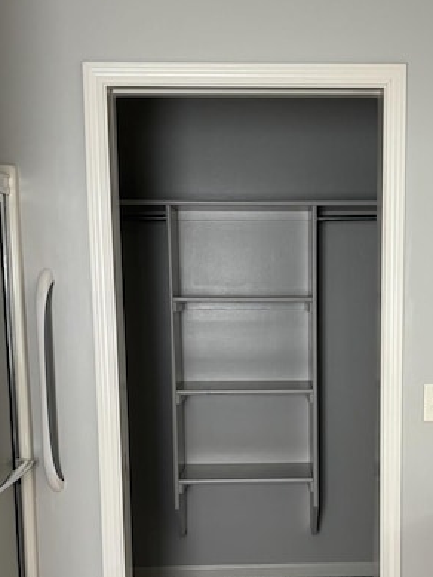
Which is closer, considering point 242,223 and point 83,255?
point 83,255

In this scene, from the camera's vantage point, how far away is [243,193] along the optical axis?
4715 millimetres

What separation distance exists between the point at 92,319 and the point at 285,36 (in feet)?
3.50

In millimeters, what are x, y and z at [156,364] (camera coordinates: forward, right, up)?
(4772, -303, -388)

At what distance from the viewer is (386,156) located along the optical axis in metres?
3.00

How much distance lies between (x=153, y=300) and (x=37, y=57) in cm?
188

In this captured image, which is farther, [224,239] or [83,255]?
[224,239]

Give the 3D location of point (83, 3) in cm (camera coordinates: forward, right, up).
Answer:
(303, -39, 85)

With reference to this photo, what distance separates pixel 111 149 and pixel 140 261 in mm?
1662

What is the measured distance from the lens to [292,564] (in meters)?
4.78

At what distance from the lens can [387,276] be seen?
299 centimetres

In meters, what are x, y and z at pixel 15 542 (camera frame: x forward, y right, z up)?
(2.95, -0.64, -0.81)

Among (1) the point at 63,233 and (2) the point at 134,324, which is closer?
(1) the point at 63,233

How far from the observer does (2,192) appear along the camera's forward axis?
2.93 meters

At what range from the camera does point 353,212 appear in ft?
15.3

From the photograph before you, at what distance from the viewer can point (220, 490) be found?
477 cm

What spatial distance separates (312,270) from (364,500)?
4.07ft

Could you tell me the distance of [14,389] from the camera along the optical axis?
9.91ft

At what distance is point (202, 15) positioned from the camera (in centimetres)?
301

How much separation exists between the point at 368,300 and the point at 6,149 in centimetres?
224

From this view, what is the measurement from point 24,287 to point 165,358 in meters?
1.79
